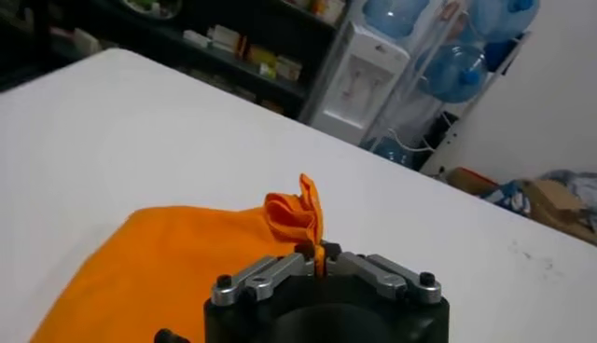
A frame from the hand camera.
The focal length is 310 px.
What's the additional depth of the point at <397, 148> compared with the point at <145, 114>, in feet?
Around 4.6ft.
What's the additional depth of the point at <415, 136> compared with the point at <291, 29>, in feet?
Around 1.1ft.
What's the additional depth of the point at <450, 20> compared with the point at <203, 98>, in feet?
Around 2.8ft.
Give the depth of the point at <485, 207> relative to the camera. Answer in feet.
Around 2.2ft.
Please determine how far apart the point at <485, 207> and the point at <203, 98> are. Answer in feet.
Around 2.1ft.
Tell me how far it is between the point at <397, 148> and the point at <450, 20>. Answer in feet.
Around 2.4ft.
